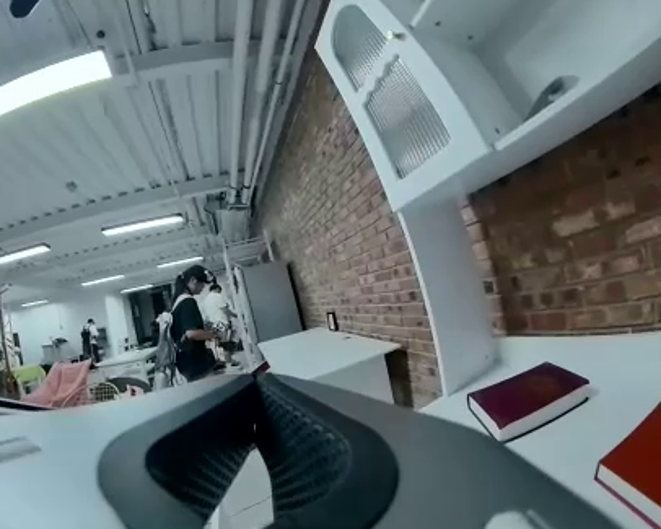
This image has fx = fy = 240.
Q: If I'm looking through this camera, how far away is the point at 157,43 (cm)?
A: 96.1 cm
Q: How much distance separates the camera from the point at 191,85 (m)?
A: 1.421 m
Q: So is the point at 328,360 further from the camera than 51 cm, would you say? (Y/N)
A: Y
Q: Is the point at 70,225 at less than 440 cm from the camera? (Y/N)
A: Y
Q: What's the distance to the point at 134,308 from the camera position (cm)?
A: 304.5 cm
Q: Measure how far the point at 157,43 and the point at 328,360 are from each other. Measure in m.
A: 2.196 m
